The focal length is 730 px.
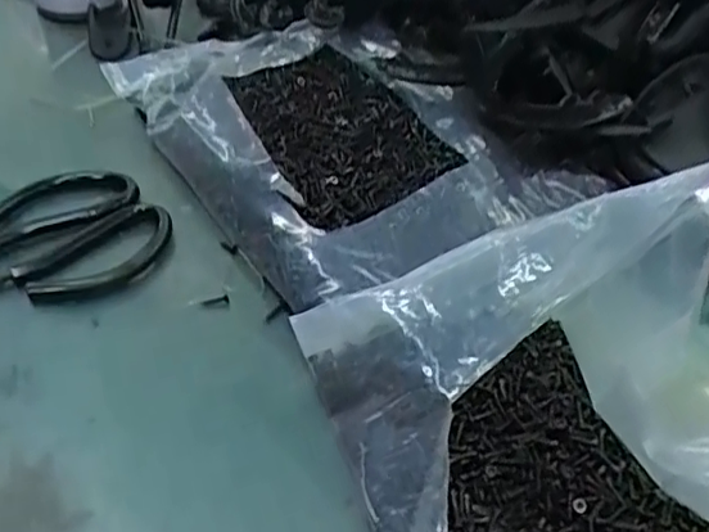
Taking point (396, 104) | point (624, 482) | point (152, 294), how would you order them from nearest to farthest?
point (624, 482)
point (152, 294)
point (396, 104)

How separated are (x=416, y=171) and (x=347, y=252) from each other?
0.072m

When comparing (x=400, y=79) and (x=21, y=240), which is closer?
(x=21, y=240)

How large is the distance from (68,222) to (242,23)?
0.859 ft

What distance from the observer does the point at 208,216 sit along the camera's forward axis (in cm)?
42.4

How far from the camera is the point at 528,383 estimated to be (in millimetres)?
331

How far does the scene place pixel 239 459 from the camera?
0.322 m

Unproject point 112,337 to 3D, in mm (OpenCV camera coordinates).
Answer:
(-120, 35, 360)

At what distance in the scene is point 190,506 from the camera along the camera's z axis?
0.304 metres

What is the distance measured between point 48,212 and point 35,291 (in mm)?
62

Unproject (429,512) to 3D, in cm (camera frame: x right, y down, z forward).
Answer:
(2.9, 9.5, 28.0)

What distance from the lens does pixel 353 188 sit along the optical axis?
0.402 metres

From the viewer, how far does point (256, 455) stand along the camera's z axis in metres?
0.323

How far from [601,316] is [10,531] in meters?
0.268

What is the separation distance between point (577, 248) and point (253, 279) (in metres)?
0.171

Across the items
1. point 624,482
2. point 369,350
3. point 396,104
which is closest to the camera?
point 624,482

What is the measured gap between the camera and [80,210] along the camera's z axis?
42.1cm

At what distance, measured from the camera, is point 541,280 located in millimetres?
326

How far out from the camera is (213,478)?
1.026 ft

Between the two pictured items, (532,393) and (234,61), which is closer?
(532,393)

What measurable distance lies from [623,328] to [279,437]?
0.547ft

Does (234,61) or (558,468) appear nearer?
(558,468)

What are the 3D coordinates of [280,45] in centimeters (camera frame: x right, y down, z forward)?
(-5.5, -16.6, 54.5)
